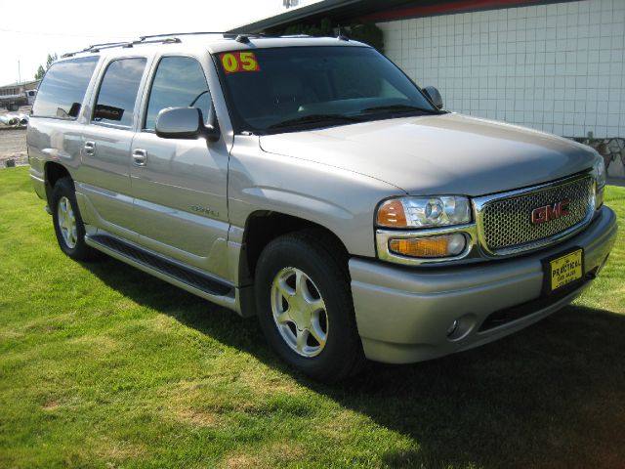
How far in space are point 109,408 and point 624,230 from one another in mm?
5194

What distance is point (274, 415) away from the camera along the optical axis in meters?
3.47

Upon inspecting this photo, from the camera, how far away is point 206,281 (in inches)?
174

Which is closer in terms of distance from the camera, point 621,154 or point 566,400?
point 566,400

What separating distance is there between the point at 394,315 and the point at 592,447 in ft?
3.41

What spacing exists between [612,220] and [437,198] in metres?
1.57

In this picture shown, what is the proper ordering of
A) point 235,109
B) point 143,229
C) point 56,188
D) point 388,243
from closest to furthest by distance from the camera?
1. point 388,243
2. point 235,109
3. point 143,229
4. point 56,188

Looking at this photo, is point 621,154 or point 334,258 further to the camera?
point 621,154

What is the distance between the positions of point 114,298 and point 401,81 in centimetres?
278

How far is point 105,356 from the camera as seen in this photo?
429 centimetres

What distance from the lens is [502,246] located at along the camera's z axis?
10.9ft

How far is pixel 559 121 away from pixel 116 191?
28.9 feet

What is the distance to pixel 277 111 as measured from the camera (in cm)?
424

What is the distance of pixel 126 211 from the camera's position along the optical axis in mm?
5191

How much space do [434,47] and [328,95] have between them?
970 centimetres

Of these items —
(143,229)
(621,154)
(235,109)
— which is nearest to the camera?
(235,109)

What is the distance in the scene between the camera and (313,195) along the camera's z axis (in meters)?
3.46

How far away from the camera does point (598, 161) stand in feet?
13.4

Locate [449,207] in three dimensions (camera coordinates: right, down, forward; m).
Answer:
(0.63, -0.12, 3.19)

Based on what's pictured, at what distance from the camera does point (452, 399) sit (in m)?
3.54

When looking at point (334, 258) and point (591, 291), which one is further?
point (591, 291)

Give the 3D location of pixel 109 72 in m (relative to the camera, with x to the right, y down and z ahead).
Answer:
(-1.65, -1.31, 5.62)

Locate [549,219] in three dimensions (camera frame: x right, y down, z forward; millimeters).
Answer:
(1212, -77, 3537)
